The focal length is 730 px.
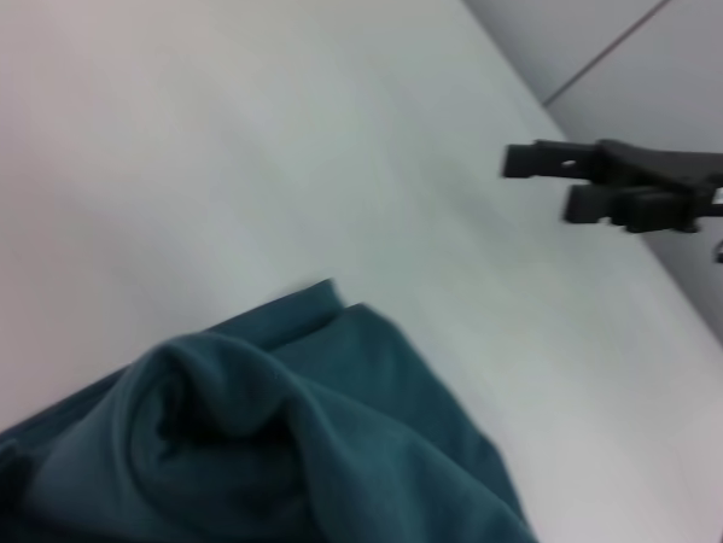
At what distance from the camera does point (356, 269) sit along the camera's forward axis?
496mm

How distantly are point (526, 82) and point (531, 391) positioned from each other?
1.405 ft

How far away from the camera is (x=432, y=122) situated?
651 mm

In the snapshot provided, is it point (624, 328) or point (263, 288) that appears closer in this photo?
point (263, 288)

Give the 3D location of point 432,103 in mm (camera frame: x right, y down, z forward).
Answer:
(64, -153, 668)

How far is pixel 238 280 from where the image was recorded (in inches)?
16.91

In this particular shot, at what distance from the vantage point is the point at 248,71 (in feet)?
1.750

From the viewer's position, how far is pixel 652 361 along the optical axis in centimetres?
66.4

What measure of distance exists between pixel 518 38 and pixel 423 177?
321mm

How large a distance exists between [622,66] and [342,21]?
319mm

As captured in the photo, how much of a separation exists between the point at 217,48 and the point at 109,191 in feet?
0.552

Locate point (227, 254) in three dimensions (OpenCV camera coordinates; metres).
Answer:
(-0.079, -0.010, 0.435)

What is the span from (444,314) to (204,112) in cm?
21.6

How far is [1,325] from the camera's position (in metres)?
0.335

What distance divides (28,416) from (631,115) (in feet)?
2.228

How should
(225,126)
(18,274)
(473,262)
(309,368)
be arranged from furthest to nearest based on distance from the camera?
(473,262) > (225,126) > (309,368) > (18,274)

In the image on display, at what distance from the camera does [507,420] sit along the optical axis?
1.666 feet

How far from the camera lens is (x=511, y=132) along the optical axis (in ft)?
2.392

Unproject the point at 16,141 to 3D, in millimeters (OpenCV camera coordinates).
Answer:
(-181, -68, 389)

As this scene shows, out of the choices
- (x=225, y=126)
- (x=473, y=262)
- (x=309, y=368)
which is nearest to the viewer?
(x=309, y=368)

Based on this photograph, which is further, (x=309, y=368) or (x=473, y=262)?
(x=473, y=262)

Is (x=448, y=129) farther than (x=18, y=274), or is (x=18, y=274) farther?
(x=448, y=129)

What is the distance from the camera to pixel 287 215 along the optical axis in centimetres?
48.2
